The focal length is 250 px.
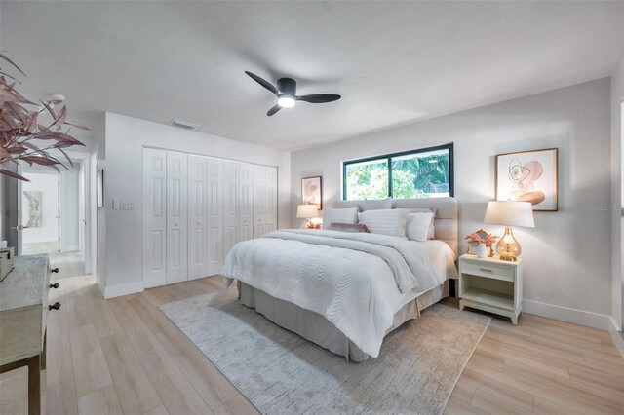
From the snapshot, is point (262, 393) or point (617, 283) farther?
point (617, 283)

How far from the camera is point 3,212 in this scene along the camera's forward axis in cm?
273

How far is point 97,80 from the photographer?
8.01ft

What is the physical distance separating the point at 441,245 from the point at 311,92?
2.30 metres

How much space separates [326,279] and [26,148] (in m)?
1.72

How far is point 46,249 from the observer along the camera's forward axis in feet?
20.3

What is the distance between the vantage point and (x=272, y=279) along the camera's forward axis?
7.76 ft

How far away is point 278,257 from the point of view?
7.84 feet

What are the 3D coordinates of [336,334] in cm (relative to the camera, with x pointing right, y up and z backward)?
(20, -100, -197)

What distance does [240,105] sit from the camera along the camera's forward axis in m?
3.06

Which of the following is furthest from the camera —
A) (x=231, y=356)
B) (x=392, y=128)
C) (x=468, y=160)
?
(x=392, y=128)

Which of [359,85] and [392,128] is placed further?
[392,128]

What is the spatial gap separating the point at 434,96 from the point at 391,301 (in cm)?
231

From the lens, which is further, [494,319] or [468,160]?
[468,160]

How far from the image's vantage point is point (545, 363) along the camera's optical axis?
1.89 meters

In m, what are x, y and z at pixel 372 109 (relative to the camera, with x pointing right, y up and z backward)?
(0.78, 1.25, -3.20)

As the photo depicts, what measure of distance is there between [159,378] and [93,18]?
8.18 ft

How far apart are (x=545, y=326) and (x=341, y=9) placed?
333 centimetres

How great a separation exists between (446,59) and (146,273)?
439 centimetres

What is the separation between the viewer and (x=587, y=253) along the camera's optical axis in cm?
248

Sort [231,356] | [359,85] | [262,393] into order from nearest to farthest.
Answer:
[262,393], [231,356], [359,85]

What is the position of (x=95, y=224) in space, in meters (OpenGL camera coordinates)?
(-3.49, -0.27, -4.03)

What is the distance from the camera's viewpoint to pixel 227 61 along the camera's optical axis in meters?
2.14
